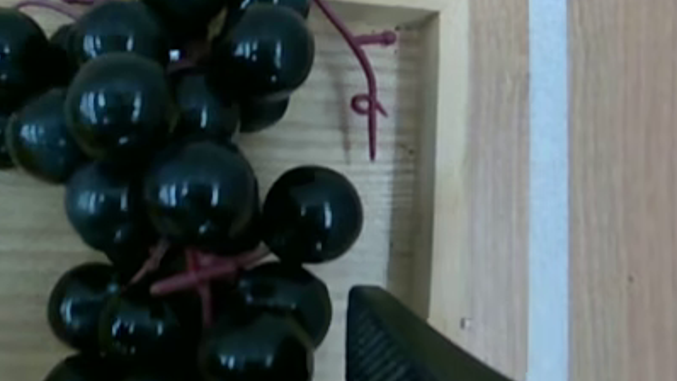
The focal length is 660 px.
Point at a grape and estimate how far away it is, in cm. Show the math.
Pixel: (313, 220)
Edges: (313, 165), (313, 262)
Size in pixels = 262 - 165 = 97 px
True size ≈ 2.0 cm
Distance = focal length · true size / size in pixels = 660 · 2.0 / 97 = 13.6 cm
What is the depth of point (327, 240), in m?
0.134
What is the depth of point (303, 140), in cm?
17.7
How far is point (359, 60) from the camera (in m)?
0.170
